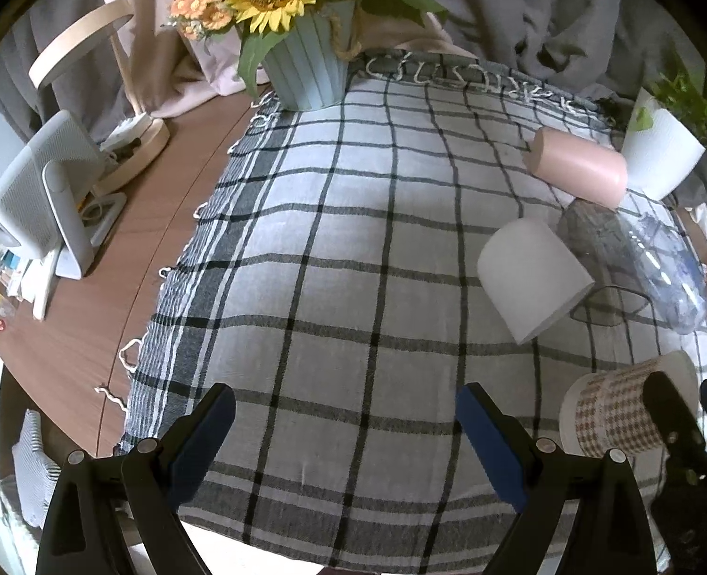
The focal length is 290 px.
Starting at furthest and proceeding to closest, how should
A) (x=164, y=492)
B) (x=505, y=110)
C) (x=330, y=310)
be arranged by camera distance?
(x=505, y=110)
(x=330, y=310)
(x=164, y=492)

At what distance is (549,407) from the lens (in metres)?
0.157

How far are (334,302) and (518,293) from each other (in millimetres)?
123

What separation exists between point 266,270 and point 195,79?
538mm

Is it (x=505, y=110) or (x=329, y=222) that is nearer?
(x=329, y=222)

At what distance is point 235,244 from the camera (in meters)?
0.239

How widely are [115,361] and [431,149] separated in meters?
0.389

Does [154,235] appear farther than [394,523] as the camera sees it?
Yes

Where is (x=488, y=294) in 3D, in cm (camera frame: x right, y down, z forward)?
(9.1, 0.4, 18.1)

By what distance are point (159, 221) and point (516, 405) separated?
0.387 metres

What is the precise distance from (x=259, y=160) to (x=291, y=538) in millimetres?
352

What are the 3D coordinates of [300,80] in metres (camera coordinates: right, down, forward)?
(-0.066, -0.269, 0.302)

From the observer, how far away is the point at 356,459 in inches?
6.09

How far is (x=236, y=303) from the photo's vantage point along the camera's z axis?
0.691 feet

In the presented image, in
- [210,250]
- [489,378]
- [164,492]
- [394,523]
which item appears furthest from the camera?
[210,250]

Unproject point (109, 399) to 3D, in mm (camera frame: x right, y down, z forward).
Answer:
(-224, 98, 179)

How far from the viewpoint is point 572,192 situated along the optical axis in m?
0.241

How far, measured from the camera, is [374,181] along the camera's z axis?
262 millimetres

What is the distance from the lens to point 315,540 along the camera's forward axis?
0.128 meters

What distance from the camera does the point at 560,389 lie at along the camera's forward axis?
16.2cm

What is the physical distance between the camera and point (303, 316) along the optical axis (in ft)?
0.665

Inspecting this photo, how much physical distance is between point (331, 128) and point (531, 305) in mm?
299

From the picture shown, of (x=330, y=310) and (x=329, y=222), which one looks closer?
(x=330, y=310)
